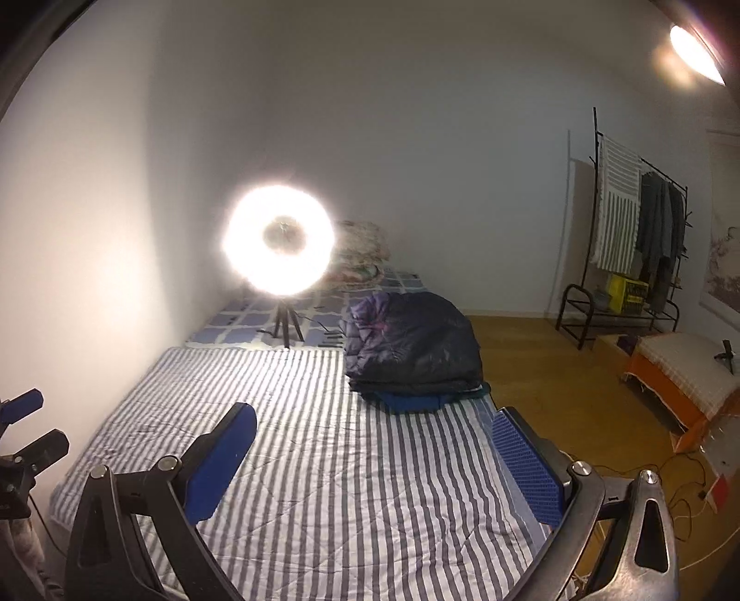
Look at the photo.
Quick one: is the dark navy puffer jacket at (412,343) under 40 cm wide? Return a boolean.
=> true
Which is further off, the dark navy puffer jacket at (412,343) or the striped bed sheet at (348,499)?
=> the dark navy puffer jacket
